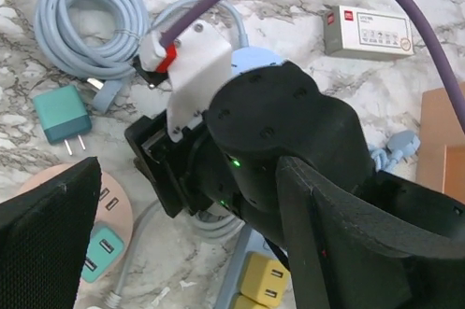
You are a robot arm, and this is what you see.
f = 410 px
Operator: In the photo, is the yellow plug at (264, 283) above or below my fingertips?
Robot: below
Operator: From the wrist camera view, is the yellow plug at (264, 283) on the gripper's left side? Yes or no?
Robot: no
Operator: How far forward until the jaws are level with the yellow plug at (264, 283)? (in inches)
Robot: about 1.3 in
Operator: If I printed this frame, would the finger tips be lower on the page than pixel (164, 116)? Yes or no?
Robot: yes
